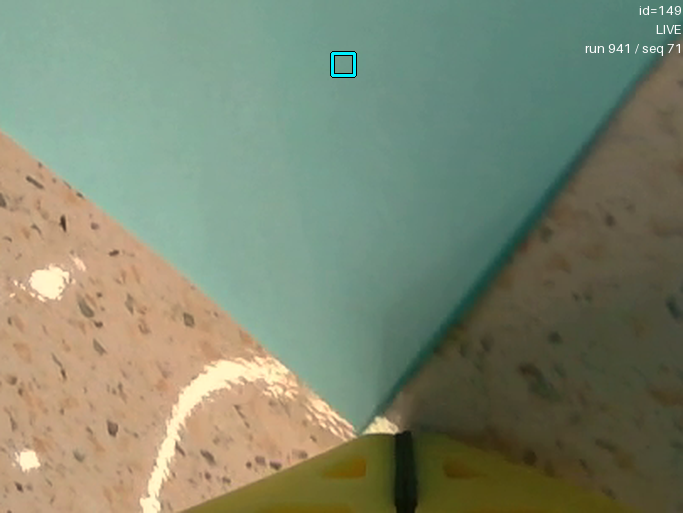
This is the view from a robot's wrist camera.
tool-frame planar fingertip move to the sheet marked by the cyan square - left by 8 mm, up by 54 mm
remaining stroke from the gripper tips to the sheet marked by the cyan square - 10 mm
